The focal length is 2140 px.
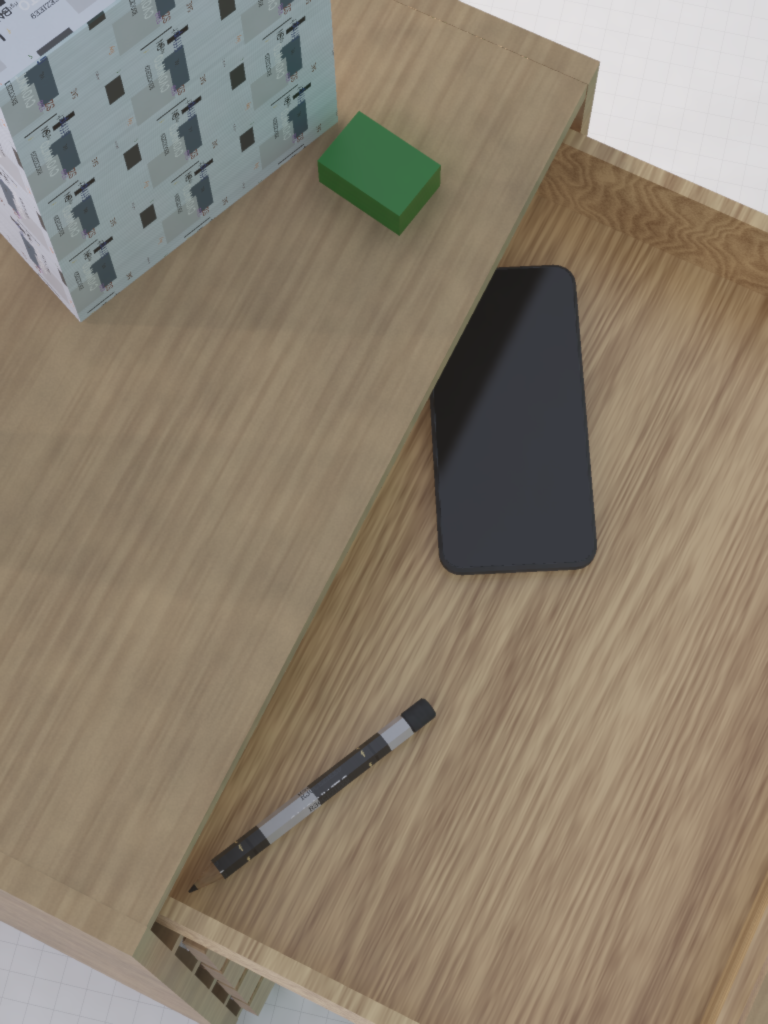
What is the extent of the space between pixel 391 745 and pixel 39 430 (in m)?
0.21

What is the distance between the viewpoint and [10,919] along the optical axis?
1.19 meters

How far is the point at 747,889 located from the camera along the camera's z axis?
0.94 metres

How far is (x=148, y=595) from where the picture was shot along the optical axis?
88.8 centimetres

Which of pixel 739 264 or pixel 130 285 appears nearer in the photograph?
pixel 130 285

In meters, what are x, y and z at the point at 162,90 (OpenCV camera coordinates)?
(-0.084, -0.160, 0.813)

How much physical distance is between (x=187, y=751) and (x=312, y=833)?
0.10m

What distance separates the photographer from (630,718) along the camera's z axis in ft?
3.16

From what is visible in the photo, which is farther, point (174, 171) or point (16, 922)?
point (16, 922)

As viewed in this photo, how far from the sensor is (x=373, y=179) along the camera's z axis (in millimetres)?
922

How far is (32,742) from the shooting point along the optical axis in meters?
0.87

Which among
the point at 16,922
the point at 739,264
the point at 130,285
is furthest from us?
the point at 16,922

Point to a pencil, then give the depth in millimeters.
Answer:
(316,793), 944 millimeters

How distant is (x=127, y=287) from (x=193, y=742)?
0.20m

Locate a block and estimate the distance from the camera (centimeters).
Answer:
(379, 173), 92.3 centimeters

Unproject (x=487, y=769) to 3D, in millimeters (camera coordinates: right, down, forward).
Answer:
(46, 115, 957)

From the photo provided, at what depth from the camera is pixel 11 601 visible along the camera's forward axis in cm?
88.7

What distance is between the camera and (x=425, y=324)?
3.028ft

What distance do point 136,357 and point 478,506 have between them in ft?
0.58
